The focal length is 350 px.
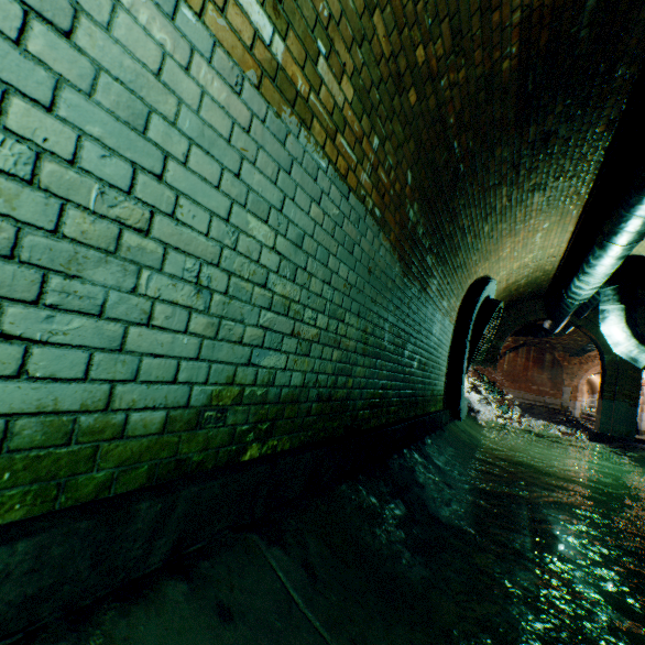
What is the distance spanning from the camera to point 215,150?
1306mm

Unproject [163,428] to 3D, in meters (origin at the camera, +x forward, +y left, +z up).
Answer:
(1.25, 0.57, -0.38)

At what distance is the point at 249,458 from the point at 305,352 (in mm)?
659

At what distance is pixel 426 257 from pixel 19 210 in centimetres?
393

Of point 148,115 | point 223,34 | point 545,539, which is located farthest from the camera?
point 545,539

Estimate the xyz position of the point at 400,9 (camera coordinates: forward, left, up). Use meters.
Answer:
(2.22, -0.47, 1.91)

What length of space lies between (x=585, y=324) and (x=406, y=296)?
11652 mm

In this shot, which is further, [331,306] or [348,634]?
[331,306]

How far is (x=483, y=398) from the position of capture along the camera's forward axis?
517 inches

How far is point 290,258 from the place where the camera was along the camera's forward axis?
1812 mm

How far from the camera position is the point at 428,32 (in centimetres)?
252

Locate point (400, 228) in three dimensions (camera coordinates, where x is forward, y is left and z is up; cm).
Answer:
(323, -70, 85)

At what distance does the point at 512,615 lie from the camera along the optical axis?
1.79m

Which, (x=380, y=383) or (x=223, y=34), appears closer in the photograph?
(x=223, y=34)

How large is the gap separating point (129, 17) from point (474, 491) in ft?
14.4

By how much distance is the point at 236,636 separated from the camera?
1.08 metres

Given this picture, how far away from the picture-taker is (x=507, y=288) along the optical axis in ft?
34.3

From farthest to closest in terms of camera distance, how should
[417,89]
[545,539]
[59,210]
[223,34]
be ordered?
[545,539]
[417,89]
[223,34]
[59,210]

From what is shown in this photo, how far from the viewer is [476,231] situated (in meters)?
5.75

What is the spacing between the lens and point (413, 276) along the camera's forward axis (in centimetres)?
388

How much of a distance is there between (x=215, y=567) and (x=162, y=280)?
3.38 ft

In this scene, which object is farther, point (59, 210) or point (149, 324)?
point (149, 324)

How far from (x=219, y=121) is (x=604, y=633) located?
3.33 metres
